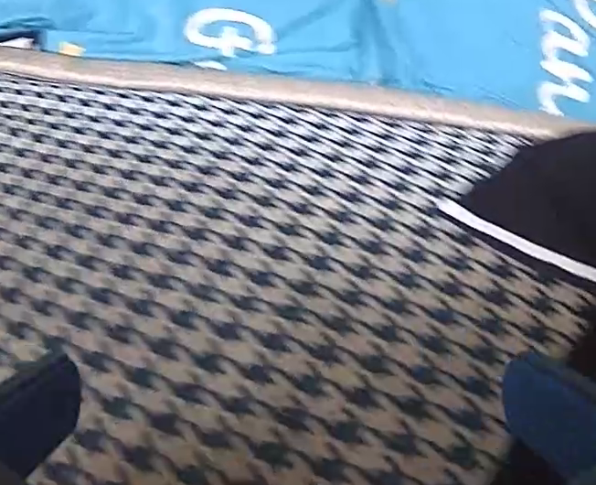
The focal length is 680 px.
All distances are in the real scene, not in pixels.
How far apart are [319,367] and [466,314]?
0.273ft

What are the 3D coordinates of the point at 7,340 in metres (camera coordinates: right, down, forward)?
(-0.143, 0.050, 0.314)

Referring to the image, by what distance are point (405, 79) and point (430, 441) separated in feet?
1.111

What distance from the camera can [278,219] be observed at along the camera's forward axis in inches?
15.86

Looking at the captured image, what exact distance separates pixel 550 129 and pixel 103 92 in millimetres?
368

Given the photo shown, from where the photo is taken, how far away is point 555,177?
0.379m

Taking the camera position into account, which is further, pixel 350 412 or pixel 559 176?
pixel 559 176

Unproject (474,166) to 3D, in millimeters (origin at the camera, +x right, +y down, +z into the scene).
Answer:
(121, -51, 452)

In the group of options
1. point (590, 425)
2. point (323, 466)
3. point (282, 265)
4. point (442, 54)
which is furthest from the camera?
point (442, 54)

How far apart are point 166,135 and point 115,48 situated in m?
0.158

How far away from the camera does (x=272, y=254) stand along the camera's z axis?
0.377 m

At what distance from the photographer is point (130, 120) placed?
512 mm

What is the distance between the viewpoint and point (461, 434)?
0.898ft

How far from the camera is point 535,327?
32.9 cm

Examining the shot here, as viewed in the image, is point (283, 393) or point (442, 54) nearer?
point (283, 393)

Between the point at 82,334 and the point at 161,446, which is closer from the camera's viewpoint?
the point at 161,446

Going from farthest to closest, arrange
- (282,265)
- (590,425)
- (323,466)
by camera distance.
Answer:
(282,265), (323,466), (590,425)

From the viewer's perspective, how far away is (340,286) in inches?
14.02

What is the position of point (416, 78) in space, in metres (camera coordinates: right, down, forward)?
(0.095, -0.131, 0.529)

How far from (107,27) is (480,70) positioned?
0.336 m

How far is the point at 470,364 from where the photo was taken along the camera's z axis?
0.309 m

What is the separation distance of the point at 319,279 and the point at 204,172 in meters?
0.132

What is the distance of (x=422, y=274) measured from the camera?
36.3cm
